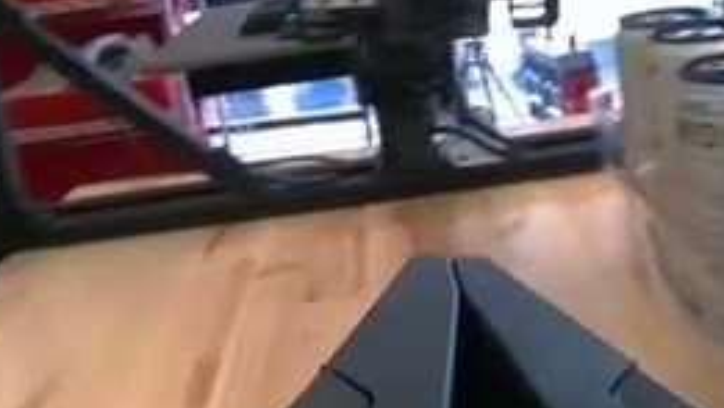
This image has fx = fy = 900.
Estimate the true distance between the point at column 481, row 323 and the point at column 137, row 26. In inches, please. 97.3in
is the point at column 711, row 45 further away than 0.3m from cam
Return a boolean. True
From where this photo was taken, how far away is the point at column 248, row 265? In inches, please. 26.8in
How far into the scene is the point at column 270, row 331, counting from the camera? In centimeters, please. 56.7cm
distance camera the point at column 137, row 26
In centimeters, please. 242.5cm
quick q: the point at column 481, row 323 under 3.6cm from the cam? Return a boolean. False
